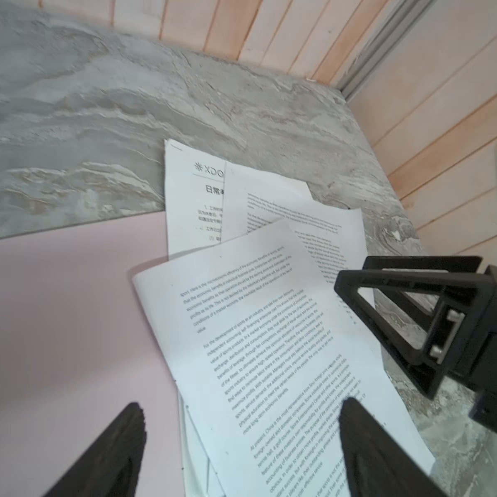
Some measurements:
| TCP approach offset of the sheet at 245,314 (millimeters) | 156 |
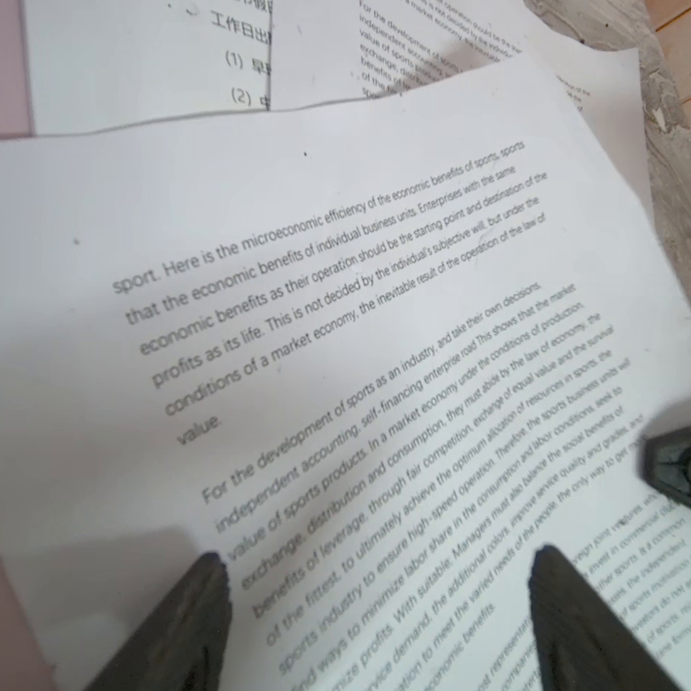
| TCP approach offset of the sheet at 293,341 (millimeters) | 42 |
